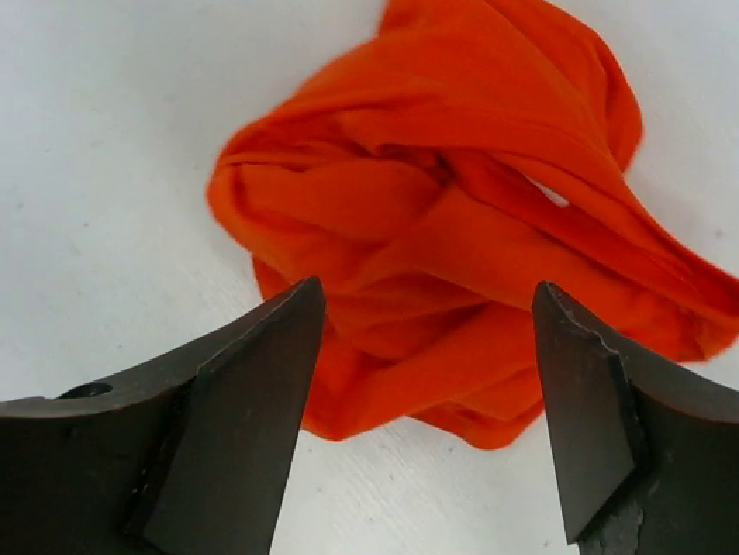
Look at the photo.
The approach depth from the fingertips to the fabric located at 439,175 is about 10 cm.
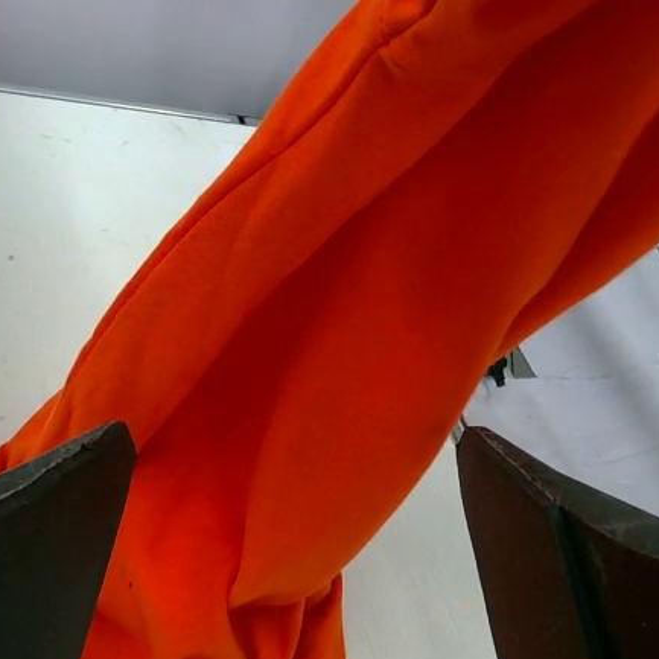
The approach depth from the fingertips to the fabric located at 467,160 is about 4 cm.
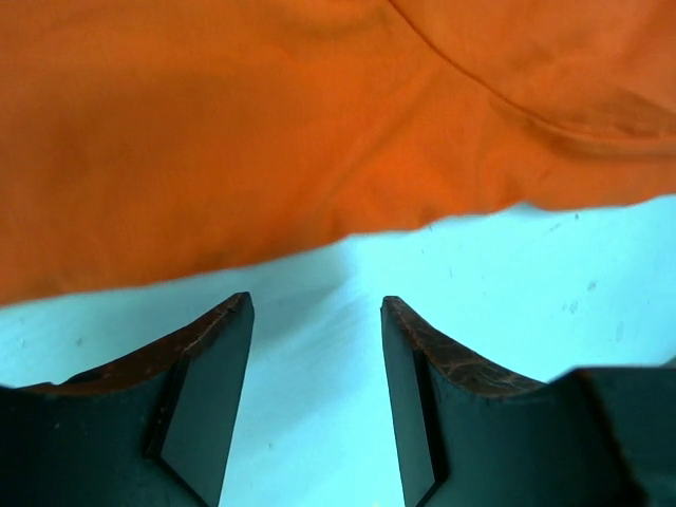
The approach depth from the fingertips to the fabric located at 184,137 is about 3 cm.
